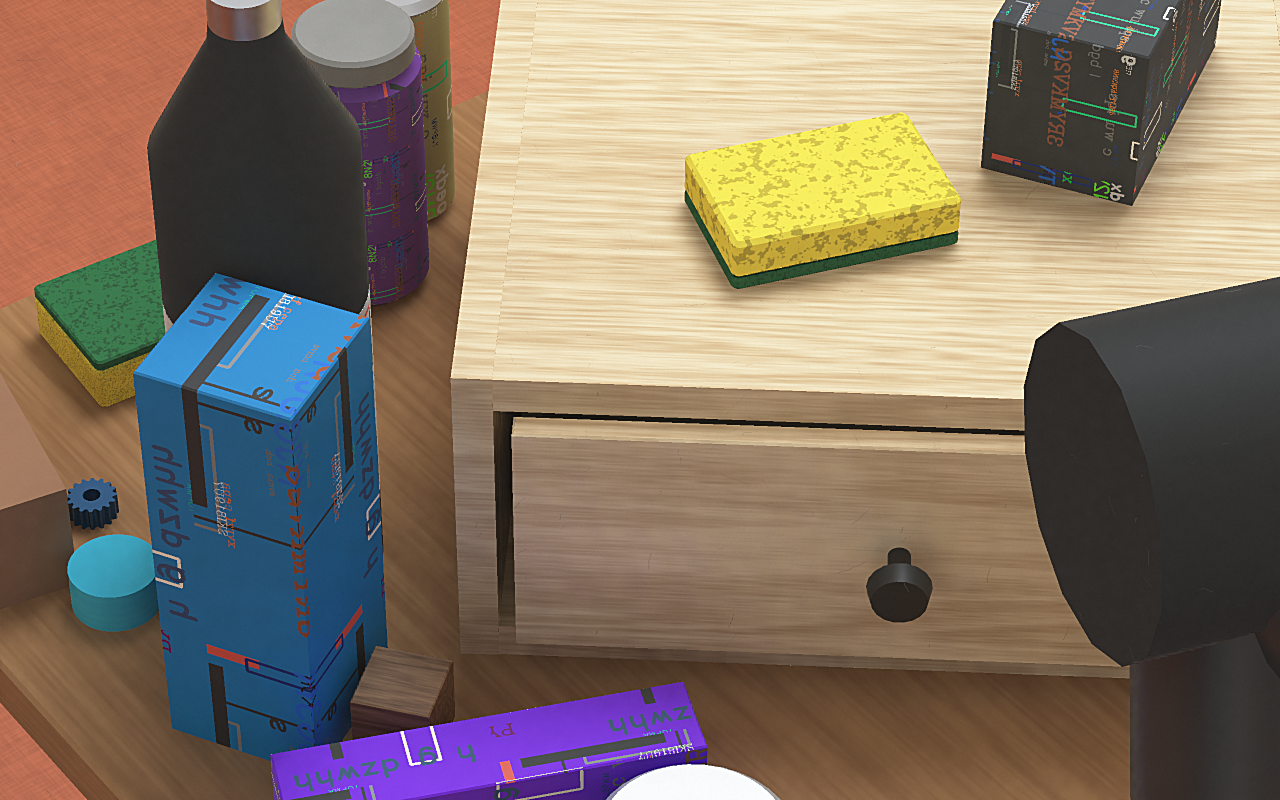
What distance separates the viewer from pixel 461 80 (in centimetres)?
307.0

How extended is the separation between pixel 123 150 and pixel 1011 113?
4.880 feet

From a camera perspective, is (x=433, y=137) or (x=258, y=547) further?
(x=433, y=137)

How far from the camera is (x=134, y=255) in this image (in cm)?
181.0

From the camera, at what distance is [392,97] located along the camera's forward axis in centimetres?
174.5

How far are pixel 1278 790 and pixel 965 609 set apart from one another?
43.2cm

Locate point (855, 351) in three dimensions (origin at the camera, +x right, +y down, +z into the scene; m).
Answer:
(0.090, -0.020, 1.559)

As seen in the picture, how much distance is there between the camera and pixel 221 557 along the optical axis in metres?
1.528

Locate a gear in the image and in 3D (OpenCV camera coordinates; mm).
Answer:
[92, 503], at (-249, 47, 1704)

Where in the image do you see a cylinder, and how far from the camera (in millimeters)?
(113,583), 1651 millimeters

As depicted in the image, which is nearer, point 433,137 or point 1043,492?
point 1043,492

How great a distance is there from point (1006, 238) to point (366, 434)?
0.294 metres

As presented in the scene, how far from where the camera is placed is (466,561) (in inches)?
63.47

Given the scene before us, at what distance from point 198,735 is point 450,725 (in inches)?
4.58

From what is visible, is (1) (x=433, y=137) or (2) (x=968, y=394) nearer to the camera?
(2) (x=968, y=394)

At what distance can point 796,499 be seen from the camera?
1.563 metres

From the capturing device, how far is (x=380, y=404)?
69.83 inches

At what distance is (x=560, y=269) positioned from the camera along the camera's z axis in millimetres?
1598

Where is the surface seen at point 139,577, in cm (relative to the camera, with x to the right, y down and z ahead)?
(-22.1, 7.8, 165.4)
